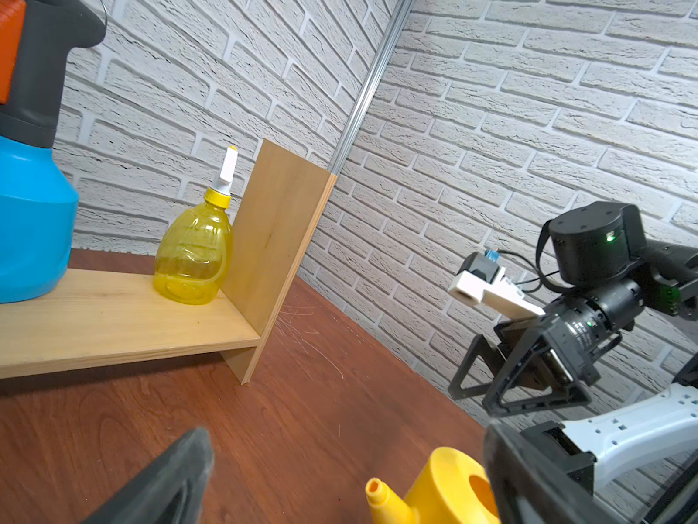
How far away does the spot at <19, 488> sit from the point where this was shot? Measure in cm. 20.3
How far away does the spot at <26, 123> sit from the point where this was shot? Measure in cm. 21.7
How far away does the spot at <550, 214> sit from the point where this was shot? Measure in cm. 63.8
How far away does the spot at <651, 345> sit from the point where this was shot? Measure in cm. 55.3
